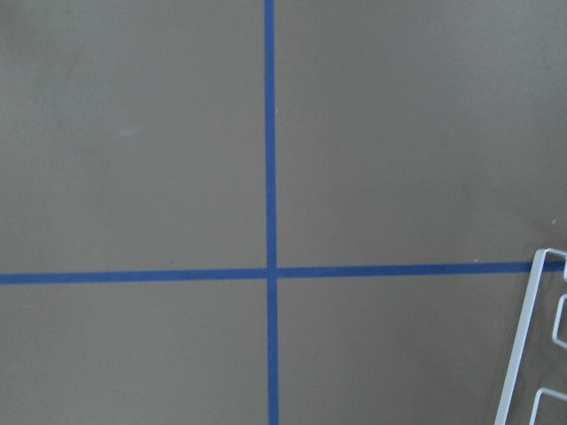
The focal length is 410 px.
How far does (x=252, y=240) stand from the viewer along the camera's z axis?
40.4 cm

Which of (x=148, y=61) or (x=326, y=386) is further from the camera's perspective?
(x=148, y=61)

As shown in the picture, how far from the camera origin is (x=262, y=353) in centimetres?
39.6

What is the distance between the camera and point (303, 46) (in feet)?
1.377

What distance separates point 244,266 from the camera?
0.402 meters

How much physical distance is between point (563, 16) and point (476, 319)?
1.060 ft

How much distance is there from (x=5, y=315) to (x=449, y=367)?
1.420ft

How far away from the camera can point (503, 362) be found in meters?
0.392

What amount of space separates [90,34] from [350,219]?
0.326 m

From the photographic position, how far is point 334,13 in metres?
0.422

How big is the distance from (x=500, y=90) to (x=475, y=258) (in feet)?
0.563

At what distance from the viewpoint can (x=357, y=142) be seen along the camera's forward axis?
0.412 meters

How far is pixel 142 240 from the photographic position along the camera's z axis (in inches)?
15.93

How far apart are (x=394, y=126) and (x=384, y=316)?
18.9cm

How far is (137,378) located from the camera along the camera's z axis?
395mm

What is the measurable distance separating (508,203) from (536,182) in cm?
3.6

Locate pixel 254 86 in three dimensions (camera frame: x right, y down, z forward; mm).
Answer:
(-29, -130, 417)

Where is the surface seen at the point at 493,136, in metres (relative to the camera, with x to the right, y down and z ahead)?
(0.211, -0.078, 0.411)

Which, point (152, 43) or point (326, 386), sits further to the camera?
point (152, 43)

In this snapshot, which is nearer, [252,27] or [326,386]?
[326,386]

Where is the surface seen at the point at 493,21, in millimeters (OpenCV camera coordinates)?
(215, -198, 420)
